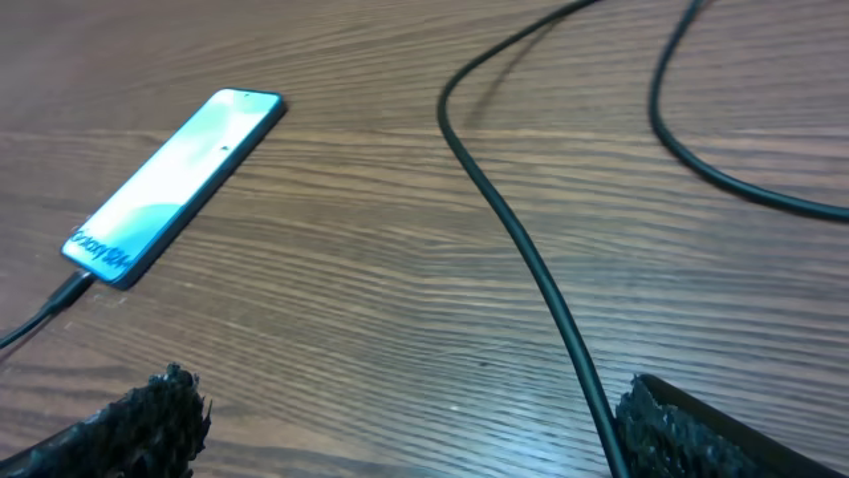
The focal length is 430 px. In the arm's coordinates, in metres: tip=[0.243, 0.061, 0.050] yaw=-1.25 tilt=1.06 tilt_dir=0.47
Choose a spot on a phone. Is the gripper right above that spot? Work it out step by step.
Phone: pixel (116, 244)
Where the gripper would land: (468, 446)
Offset right in the picture ~ -0.203 m
Offset up in the picture ~ 0.113 m
Picture right, in the arm's axes = (cos(yaw), sin(yaw)) = (cos(-1.25), sin(-1.25)) = (0.315, -0.949)
Picture up, in the arm's axes = (-sin(yaw), cos(yaw)) = (0.949, 0.315)
Move = offset right * picture right + offset up * picture up = -0.203 * (0.315, -0.949) + 0.113 * (0.949, 0.315) = (0.043, 0.228) m
Target = tip + move = (0.243, 0.061) + (0.043, 0.228) = (0.286, 0.289) m
Distance to move = sqrt(0.043**2 + 0.228**2) = 0.232 m
Lined up (within 0.02 m)? 0.232 >= 0.02, so no
